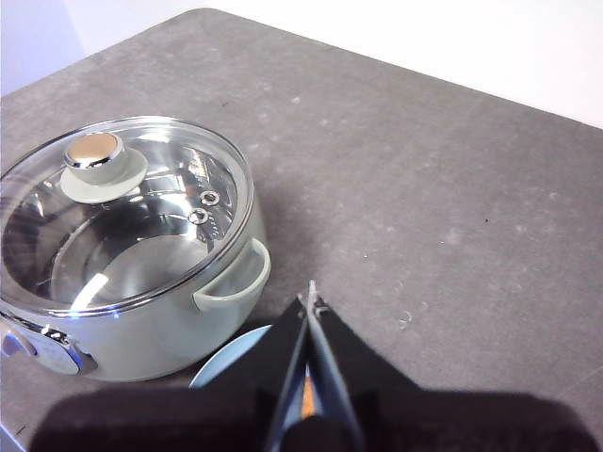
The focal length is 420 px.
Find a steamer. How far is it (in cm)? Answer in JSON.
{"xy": [165, 325], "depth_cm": 33.0}
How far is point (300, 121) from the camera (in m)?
0.685
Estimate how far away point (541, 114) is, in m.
0.687
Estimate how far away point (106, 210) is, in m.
0.464
